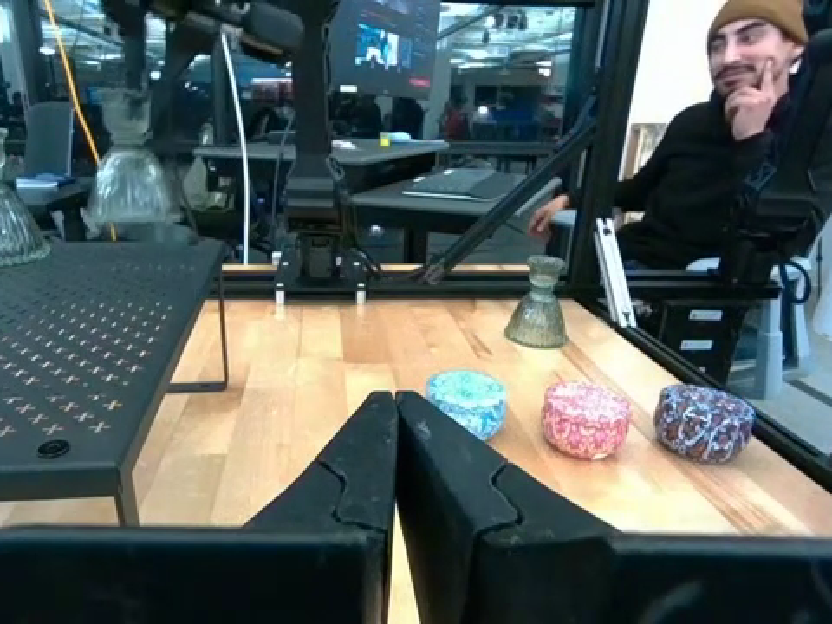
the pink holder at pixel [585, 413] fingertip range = 35 cm
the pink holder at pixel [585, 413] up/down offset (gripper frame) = down by 15 cm
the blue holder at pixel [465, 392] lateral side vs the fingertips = right
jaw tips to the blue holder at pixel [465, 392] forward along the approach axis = 29 cm
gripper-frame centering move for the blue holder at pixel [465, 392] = right by 9 cm, down by 15 cm
